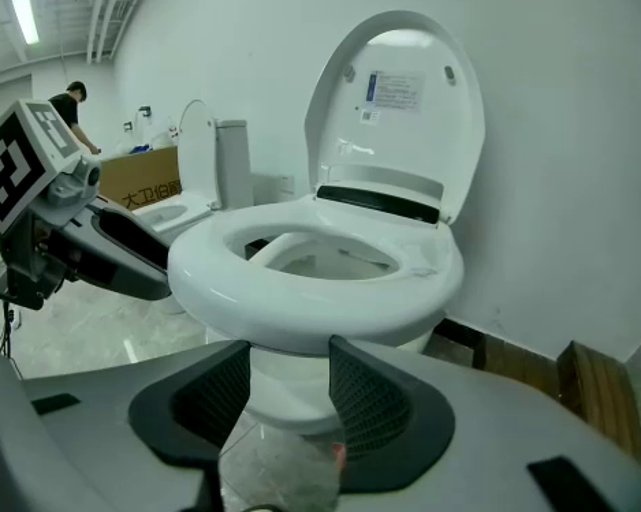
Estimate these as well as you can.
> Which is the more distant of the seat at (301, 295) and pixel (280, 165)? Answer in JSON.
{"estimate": "pixel (280, 165)"}
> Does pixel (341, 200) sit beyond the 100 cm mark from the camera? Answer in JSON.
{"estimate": false}
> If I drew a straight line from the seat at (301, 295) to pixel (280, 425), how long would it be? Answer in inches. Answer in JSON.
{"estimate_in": 6.9}
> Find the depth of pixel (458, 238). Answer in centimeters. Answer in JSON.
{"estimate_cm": 58.7}
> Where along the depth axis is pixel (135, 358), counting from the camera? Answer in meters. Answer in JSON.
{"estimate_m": 0.519}
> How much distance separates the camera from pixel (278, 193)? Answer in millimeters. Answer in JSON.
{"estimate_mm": 927}
